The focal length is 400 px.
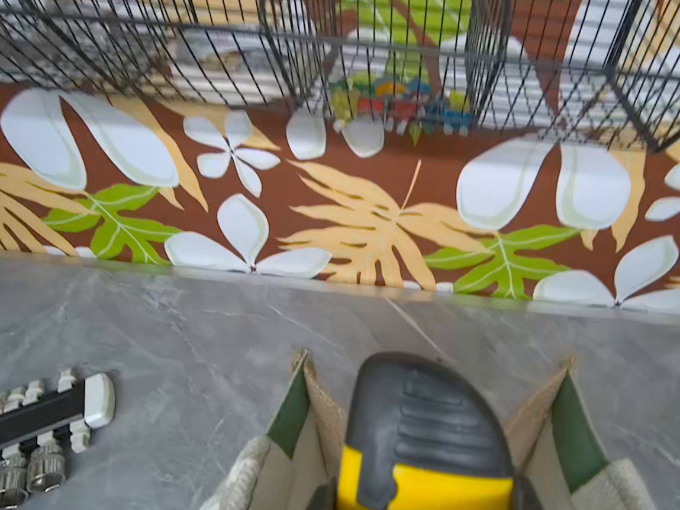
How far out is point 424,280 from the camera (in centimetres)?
53.2

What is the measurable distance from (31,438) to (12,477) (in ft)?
0.119

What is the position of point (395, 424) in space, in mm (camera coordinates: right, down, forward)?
(11, 32, 78)

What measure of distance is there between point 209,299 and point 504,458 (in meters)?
0.490

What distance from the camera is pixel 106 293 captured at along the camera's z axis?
54.2 cm

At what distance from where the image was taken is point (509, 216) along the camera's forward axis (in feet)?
1.454

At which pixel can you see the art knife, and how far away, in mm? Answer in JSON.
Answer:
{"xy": [421, 456], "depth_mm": 74}

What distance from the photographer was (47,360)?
0.477 metres

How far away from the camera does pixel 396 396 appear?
8.0 centimetres

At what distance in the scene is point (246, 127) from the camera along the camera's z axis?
17.36 inches

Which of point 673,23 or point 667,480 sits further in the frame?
point 667,480

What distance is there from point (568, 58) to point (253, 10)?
0.270m

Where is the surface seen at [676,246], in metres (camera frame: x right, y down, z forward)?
(0.399, -0.010, 0.421)

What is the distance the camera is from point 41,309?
20.83 inches

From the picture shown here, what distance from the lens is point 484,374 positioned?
42.4 cm

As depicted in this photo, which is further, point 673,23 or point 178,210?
point 178,210

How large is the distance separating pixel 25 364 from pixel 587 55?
62.7cm

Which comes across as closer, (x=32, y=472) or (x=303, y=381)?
(x=303, y=381)
